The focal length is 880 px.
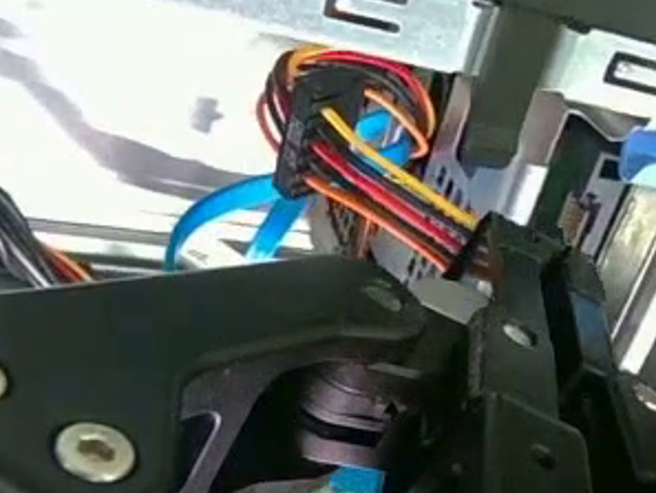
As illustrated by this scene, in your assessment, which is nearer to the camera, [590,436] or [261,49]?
[590,436]

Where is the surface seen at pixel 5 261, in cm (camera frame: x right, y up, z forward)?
(-8.1, -0.5, 23.9)

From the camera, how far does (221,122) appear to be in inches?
12.51

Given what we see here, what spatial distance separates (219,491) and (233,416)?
10mm

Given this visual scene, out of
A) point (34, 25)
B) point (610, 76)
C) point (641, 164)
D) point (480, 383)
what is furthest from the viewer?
point (34, 25)

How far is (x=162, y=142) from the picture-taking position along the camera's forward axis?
0.317 m

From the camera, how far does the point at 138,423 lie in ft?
0.263

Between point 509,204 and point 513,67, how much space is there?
4.8cm

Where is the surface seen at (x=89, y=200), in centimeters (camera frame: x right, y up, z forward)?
(-8.1, 1.5, 32.2)

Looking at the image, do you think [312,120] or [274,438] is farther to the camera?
[312,120]

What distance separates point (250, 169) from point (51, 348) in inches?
9.69

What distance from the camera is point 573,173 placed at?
0.575 ft

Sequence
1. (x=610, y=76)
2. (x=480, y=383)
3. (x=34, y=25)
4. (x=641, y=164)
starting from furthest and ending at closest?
(x=34, y=25), (x=641, y=164), (x=610, y=76), (x=480, y=383)

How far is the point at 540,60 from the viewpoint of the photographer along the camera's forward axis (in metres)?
0.137

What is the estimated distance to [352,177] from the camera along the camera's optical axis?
16.2cm

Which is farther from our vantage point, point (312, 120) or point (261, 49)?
point (261, 49)

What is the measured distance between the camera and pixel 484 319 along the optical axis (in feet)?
0.408

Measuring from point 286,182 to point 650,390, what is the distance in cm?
7.7

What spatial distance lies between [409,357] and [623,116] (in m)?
0.073

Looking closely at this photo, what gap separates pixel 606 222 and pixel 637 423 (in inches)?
2.73

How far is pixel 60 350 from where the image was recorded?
0.085 m

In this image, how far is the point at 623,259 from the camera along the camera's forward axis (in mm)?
182

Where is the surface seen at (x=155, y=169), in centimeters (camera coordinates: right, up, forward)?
(-5.9, 2.6, 32.2)
